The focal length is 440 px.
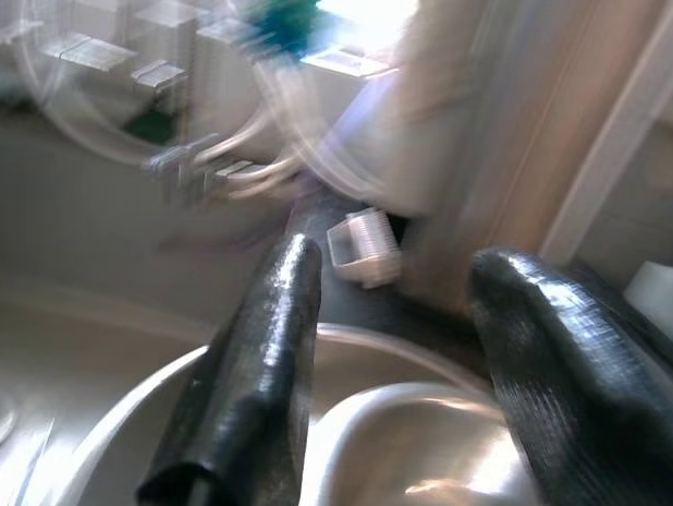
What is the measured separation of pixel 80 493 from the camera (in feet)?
0.394

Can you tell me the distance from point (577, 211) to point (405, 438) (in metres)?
0.187

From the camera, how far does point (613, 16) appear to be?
226 millimetres

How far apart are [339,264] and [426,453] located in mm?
175

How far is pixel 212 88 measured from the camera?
1.563 ft

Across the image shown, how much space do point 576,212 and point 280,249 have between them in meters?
0.242

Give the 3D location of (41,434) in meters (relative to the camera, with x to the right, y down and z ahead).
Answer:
(-0.277, 0.170, 0.406)

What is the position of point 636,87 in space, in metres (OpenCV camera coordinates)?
(0.165, -0.091, 0.238)

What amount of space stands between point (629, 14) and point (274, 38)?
0.724 ft

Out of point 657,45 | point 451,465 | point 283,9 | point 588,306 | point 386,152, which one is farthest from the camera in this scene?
point 386,152

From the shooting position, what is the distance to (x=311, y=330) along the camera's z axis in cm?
7.2

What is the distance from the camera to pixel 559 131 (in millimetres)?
253

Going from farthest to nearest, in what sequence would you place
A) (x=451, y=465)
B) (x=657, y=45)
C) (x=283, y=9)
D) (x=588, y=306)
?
(x=283, y=9) > (x=657, y=45) > (x=451, y=465) > (x=588, y=306)

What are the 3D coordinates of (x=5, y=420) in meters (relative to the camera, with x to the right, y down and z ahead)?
(-0.312, 0.158, 0.409)

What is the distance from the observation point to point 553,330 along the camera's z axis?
0.215 ft

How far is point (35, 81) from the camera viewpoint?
1.364 feet

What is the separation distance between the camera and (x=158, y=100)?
48.3 centimetres

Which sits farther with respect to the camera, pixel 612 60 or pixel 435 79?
pixel 435 79

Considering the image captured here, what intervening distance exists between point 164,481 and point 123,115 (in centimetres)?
50.5

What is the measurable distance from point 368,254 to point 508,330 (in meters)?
0.236

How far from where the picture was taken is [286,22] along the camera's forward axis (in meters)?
0.311

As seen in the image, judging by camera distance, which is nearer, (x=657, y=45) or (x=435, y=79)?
(x=657, y=45)

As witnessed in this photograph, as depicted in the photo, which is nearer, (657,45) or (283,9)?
(657,45)
